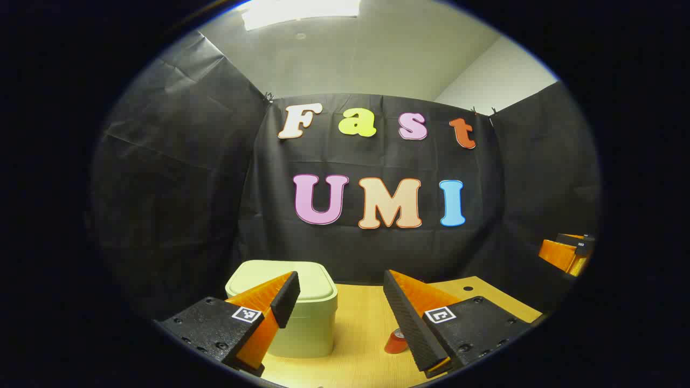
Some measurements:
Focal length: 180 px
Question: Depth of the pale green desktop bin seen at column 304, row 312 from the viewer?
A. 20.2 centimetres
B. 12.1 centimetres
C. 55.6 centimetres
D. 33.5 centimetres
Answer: A

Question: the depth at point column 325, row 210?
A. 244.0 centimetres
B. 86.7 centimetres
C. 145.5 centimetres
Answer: B

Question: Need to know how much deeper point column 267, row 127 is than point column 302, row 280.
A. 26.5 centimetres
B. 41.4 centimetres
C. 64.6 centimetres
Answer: C

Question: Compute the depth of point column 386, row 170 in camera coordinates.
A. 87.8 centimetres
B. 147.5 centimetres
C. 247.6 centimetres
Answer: A

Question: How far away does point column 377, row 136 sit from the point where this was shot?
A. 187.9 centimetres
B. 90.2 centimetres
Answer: B

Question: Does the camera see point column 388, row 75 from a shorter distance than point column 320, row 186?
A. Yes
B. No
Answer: B

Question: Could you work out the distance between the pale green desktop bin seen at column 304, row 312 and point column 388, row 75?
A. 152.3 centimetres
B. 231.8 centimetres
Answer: B

